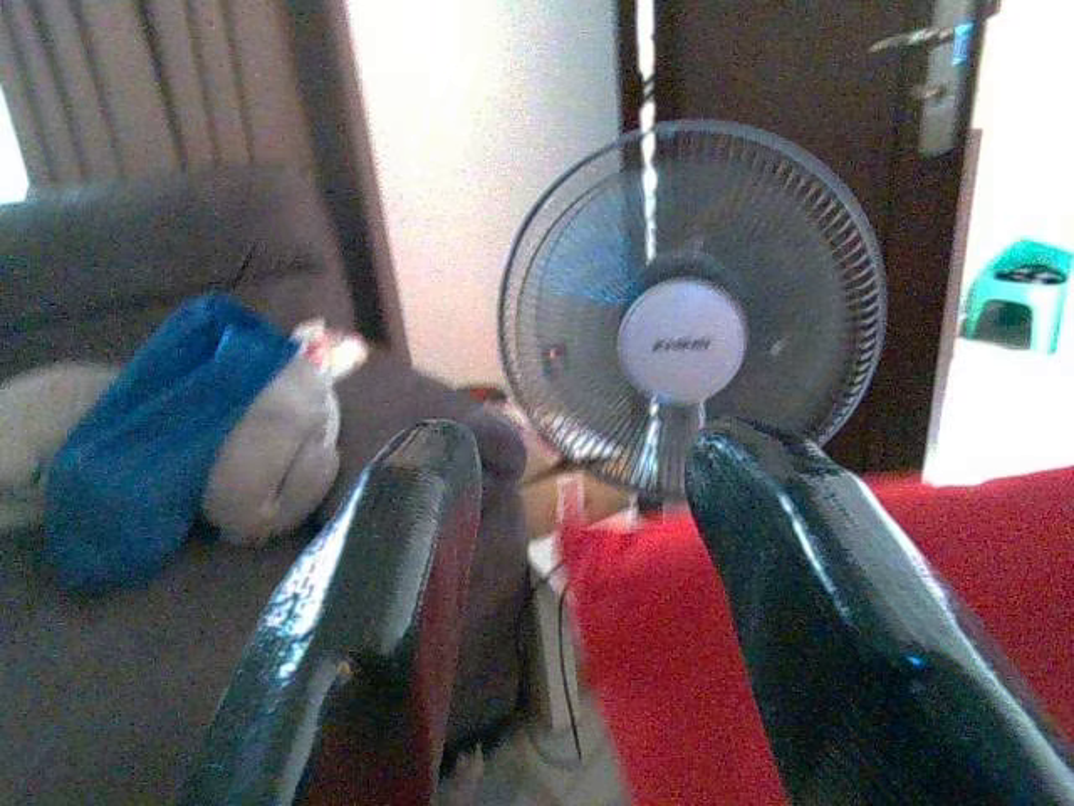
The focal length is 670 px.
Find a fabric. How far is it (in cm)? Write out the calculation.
Position in the image: (121, 440)
Opposite edges: (67, 587), (236, 302)
Apparent size = √((236 - 67)² + (587 - 302)²) = 331 px
Real size ≈ 42.0 cm
Depth = focal length · real size / apparent size = 670 · 42.0 / 331 = 85.0 cm
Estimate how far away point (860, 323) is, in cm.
60.5
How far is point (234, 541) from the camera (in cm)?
90.3
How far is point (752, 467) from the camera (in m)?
0.083
